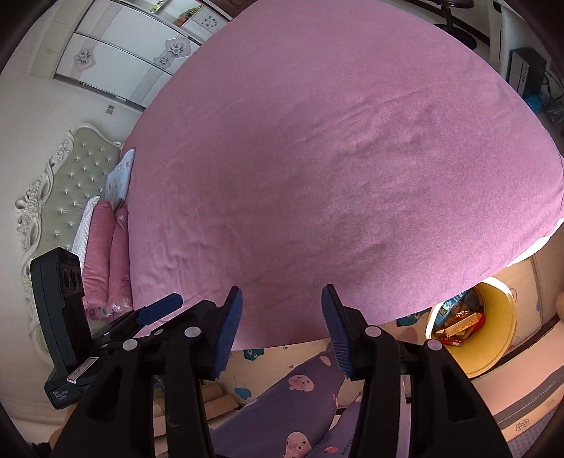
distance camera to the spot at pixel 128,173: 1.205 meters
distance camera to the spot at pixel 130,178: 1.199 meters
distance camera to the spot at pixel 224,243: 0.516 meters
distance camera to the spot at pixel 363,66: 0.355 meters
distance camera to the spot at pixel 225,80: 0.678 meters
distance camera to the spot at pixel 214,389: 1.050 meters
